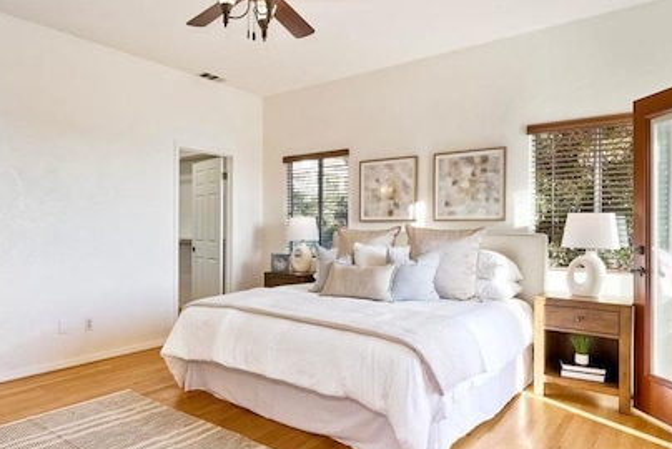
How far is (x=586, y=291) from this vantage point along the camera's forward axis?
3513mm

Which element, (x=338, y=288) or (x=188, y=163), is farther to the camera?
(x=188, y=163)

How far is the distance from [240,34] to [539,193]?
2731 mm

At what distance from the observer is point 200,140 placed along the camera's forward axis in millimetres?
4910

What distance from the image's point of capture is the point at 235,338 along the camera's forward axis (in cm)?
278

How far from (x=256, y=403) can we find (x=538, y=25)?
3.48 metres

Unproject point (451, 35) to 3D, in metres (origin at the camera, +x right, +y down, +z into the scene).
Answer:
(0.91, -1.53, 4.05)

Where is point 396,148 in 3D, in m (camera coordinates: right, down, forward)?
(0.55, -0.73, 4.73)

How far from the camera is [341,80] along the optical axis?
510cm

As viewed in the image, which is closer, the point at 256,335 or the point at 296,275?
the point at 256,335

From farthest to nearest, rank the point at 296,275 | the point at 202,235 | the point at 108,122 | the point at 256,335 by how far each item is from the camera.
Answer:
1. the point at 202,235
2. the point at 296,275
3. the point at 108,122
4. the point at 256,335

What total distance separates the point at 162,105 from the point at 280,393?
3126mm

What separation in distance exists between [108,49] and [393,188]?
291 cm

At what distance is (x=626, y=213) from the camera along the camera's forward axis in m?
3.67

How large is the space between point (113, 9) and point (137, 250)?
6.81ft

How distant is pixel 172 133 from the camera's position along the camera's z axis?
15.1 feet

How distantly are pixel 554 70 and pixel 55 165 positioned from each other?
404 cm

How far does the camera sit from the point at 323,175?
5272mm

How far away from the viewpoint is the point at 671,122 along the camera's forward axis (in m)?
3.16

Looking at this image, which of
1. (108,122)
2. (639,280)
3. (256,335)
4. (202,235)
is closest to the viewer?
(256,335)

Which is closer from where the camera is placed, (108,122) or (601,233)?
(601,233)

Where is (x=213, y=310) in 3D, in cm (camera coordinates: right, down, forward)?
(-80, 55, 298)

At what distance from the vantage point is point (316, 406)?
259 cm
